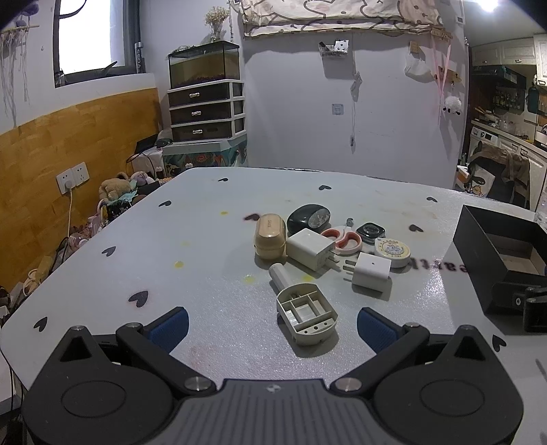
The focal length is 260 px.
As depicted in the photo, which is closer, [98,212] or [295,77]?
[98,212]

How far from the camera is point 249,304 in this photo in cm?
27.5

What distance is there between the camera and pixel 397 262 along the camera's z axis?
30.2cm

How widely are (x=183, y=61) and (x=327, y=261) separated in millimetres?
1159

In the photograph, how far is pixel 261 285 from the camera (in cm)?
29.9

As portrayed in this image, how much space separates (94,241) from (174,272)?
9.09 inches

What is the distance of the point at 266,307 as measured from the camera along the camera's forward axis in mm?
271

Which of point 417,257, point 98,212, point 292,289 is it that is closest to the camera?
point 292,289

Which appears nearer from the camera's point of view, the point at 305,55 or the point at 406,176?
the point at 305,55

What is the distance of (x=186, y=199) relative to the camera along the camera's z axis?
0.53 m

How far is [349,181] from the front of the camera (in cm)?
56.7

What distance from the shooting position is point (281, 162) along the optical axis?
1269 millimetres

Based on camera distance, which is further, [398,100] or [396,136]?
[396,136]

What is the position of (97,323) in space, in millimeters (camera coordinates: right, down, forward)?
(-212, 89, 247)

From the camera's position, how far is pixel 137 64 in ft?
3.35

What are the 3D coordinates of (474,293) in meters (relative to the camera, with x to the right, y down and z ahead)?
(0.265, 0.058, 0.255)

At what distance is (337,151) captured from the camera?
3.801 ft

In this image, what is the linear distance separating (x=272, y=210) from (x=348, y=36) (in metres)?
1.01

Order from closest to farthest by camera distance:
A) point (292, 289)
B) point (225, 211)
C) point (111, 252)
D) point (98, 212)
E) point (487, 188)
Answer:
point (292, 289) → point (111, 252) → point (225, 211) → point (98, 212) → point (487, 188)

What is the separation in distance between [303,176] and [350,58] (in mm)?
795

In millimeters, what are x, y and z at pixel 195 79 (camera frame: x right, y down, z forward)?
(-353, -777, 939)

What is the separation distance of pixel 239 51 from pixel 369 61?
24.45 inches

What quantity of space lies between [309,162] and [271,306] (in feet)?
3.61
